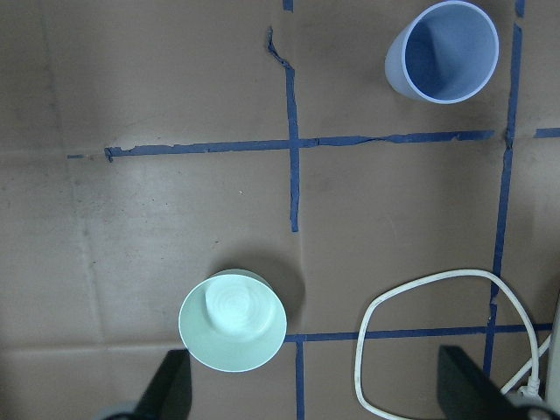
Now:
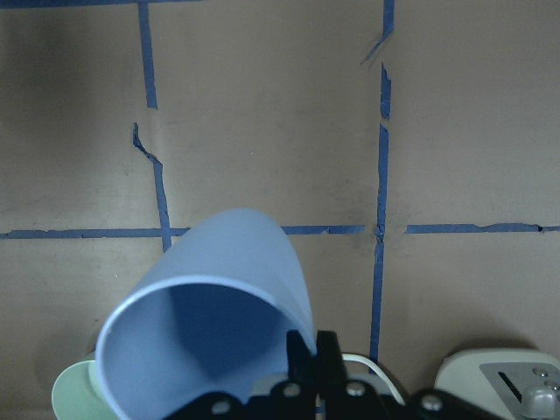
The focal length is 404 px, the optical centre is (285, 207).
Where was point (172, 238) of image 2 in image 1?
[300, 150]
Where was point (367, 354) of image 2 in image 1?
[491, 269]
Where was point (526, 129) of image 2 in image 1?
out of view
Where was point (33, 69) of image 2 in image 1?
out of view
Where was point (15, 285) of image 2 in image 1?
[135, 206]
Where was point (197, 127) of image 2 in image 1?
[332, 30]
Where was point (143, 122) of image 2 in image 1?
[277, 26]
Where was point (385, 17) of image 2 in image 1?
out of view
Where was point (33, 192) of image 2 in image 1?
[161, 104]
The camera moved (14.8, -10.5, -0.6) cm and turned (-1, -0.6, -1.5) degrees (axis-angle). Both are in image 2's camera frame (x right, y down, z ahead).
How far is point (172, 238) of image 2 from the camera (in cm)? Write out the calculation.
Match in image 1: (300, 150)
Lens distortion: small
With the camera's turn undone = (300, 150) rotated by (1, 0.6, 1.5) degrees = (306, 143)
Disparity in x = 306 - 172 = 134 px
Pixels from centre = 306 - 285 = 21 px
Depth = (focal length * move right - pixels from centre * move ahead) / disparity = (404 * 14.8 - 21 * (-0.6)) / 134 = (5979.2 - (-12.6)) / 134 = 5991.8 / 134 = 44.7 cm
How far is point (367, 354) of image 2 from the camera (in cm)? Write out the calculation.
Match in image 1: (491, 269)
Lens distortion: small
With the camera's turn undone = (491, 269) rotated by (1, 0.6, 1.5) degrees = (494, 268)
Disparity in x = 494 - 367 = 127 px
Pixels from centre = 494 - 285 = 209 px
Depth = (focal length * move right - pixels from centre * move ahead) / disparity = (404 * 14.8 - 209 * (-0.6)) / 127 = (5979.2 - (-125.4)) / 127 = 6104.6 / 127 = 48.1 cm
